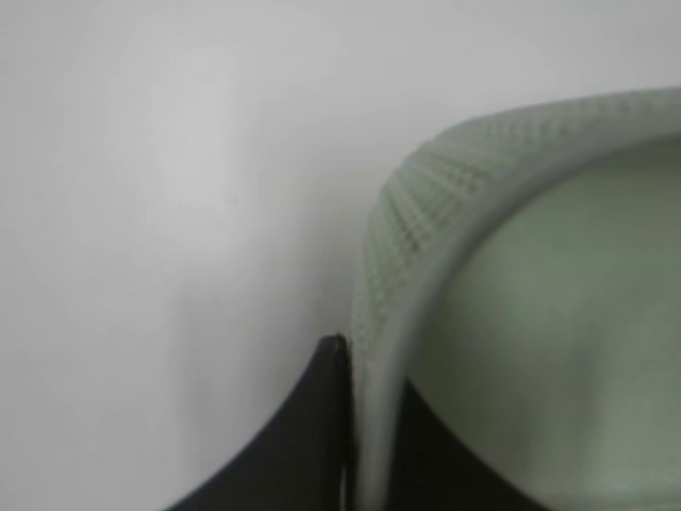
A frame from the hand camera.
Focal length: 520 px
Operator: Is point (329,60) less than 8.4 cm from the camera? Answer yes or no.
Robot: No.
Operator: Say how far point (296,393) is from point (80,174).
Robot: About 14.9 cm.
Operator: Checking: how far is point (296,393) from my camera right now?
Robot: About 9.1 cm.
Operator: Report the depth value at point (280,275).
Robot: About 21.1 cm.
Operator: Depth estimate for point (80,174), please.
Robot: About 19.8 cm.
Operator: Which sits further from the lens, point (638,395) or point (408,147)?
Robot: Point (408,147).
